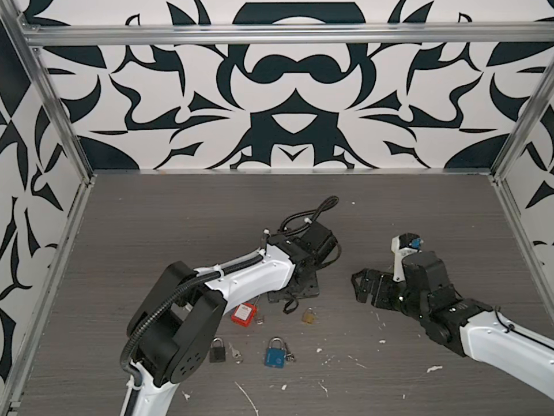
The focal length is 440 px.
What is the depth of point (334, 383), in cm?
87.4
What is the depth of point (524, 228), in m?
1.185
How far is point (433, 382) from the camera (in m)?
0.875
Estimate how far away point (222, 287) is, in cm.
55.8
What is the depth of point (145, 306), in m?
0.555
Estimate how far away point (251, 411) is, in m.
0.837
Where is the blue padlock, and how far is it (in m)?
(275, 355), 0.905 m
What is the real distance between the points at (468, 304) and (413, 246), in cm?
16.5
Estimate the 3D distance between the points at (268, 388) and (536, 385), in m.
0.487
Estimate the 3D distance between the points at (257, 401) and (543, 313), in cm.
66.4
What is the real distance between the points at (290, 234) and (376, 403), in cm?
37.5
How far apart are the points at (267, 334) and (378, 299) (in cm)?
26.4
